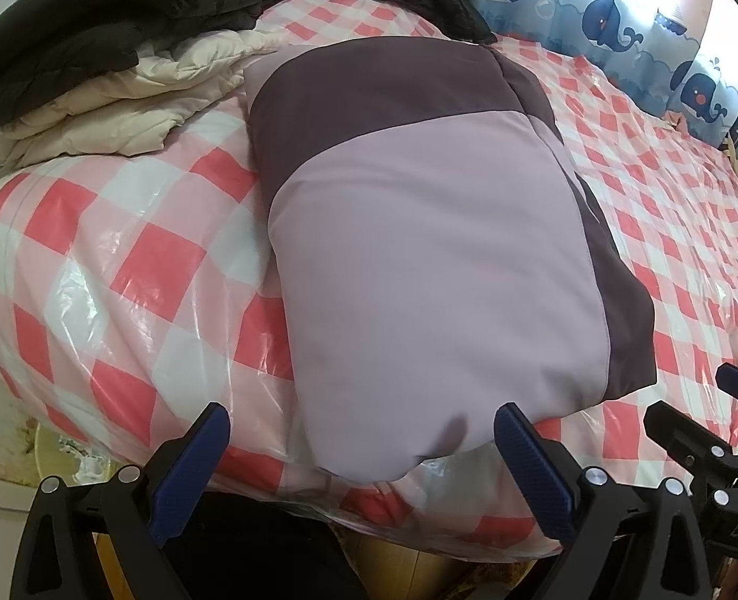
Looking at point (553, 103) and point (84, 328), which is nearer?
point (84, 328)

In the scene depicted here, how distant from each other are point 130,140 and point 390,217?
0.781 feet

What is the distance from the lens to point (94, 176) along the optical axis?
0.188 metres

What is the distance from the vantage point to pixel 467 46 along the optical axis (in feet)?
0.678

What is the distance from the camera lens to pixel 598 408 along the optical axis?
0.782ft

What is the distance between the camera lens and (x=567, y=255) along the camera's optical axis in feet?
0.545

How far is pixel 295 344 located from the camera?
0.172 meters

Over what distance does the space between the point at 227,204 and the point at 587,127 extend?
0.804 metres

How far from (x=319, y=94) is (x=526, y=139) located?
5.88 inches

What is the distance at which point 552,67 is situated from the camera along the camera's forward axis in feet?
2.257

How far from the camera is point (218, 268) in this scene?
0.732ft

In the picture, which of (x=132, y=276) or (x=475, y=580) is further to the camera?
(x=475, y=580)

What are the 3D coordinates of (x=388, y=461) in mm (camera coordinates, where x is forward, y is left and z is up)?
(134, -9, -72)

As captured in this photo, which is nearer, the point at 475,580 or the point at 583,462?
the point at 583,462

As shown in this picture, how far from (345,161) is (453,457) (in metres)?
0.208

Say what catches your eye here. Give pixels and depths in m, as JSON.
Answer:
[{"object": "wooden floor", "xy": [415, 579], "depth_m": 0.495}, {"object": "cream padded garment", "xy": [123, 107], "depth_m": 0.189}]

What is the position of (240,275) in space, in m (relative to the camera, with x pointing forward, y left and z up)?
(0.235, 0.096, 0.019)

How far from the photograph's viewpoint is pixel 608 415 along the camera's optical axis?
0.236 metres
